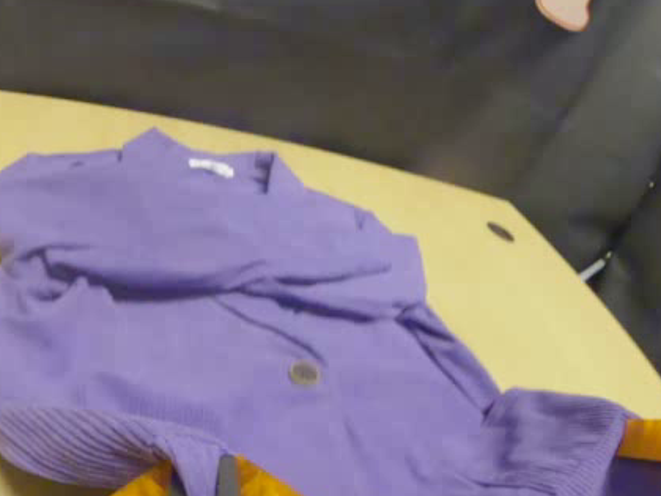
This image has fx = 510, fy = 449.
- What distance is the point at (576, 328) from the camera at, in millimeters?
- 649 millimeters
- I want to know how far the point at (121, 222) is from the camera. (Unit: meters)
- 0.397 meters
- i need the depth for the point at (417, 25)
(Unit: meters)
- 0.748 meters
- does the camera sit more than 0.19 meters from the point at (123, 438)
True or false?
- false
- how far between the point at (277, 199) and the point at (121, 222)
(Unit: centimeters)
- 20.4 centimeters
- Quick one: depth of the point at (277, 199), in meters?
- 0.560 meters
